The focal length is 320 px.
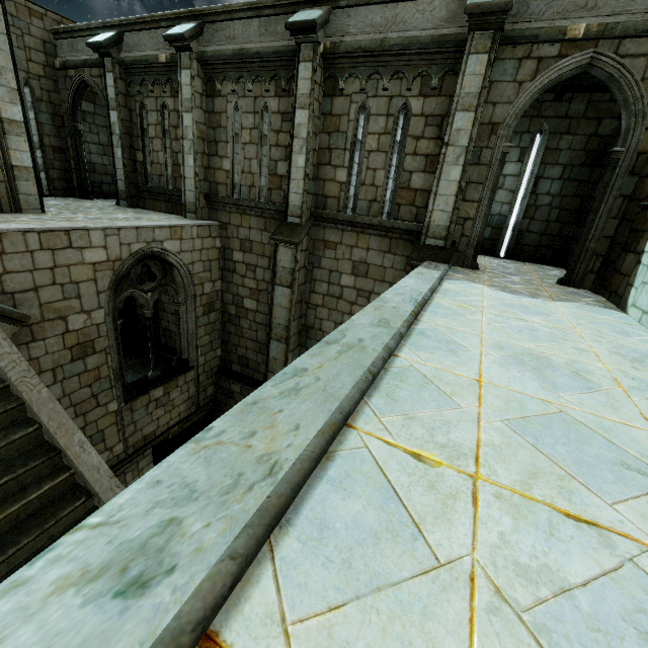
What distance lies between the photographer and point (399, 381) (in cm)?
233

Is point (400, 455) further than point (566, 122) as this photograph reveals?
No

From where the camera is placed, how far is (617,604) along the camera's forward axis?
1101mm

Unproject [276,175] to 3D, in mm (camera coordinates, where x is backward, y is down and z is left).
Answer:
(-8961, -4102, 1302)

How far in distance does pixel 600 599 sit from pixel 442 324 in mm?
2677

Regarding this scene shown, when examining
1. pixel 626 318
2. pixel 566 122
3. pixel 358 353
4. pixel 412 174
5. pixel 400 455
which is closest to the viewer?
pixel 400 455

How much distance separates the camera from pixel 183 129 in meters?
9.35

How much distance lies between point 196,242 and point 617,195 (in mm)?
9787

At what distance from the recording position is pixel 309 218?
8672 mm

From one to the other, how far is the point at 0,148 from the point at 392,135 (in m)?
8.55

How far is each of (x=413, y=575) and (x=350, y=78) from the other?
914cm

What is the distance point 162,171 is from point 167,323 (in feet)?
17.9

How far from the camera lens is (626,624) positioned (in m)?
1.05

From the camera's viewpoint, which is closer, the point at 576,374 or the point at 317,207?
the point at 576,374

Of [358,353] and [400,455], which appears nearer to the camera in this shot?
[400,455]

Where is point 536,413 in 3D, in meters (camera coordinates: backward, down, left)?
(-2.14, 0.59, -1.40)

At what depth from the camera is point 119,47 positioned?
9.77 m

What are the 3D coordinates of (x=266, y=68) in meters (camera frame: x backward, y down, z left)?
(-8.15, -6.43, 1.44)

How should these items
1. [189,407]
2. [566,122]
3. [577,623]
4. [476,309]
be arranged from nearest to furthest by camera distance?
[577,623], [476,309], [566,122], [189,407]

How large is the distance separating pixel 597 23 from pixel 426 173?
3366mm

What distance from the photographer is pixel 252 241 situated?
988cm

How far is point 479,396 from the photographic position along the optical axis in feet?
7.41

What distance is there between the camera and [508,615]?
1.04m
